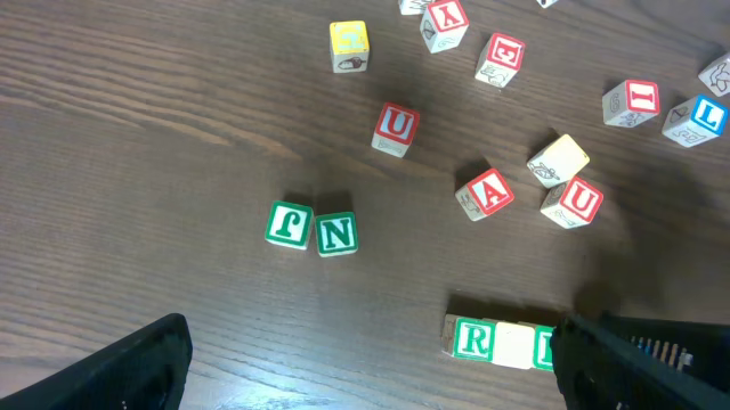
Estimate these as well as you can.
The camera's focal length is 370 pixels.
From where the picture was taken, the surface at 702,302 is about 32 centimeters away.
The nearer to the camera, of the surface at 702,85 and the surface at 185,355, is the surface at 185,355.
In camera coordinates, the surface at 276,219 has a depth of 27 centimeters.
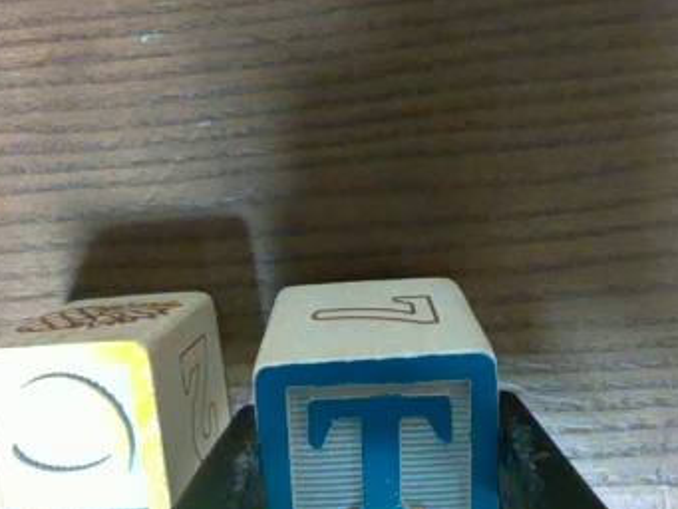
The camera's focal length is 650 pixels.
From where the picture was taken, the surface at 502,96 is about 11 centimeters away.
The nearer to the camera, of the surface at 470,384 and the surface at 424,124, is the surface at 470,384.
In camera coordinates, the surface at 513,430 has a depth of 8 centimeters.
